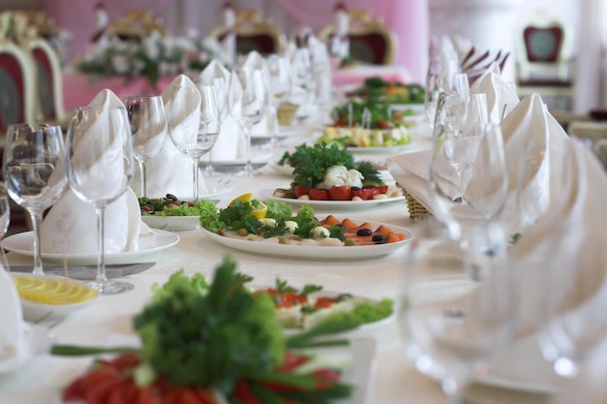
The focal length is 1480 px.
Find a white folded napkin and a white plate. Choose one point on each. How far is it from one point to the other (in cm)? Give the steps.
White folded napkin: at (83, 219), depth ≈ 201.3 cm
White plate: at (315, 248), depth ≈ 201.2 cm
Difference across the image ≈ 31.7 cm
Depth difference = 201.3 − 201.2 = 0.1 cm
Total distance = √(difference across the image² + depth difference²) = √(31.7² + 0.1²) = 31.7 cm
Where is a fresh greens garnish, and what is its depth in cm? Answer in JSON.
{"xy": [322, 162], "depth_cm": 243.8}
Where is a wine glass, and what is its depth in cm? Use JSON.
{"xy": [101, 171], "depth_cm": 182.9}
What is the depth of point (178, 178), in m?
2.495
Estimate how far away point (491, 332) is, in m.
1.374
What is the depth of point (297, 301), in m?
1.701
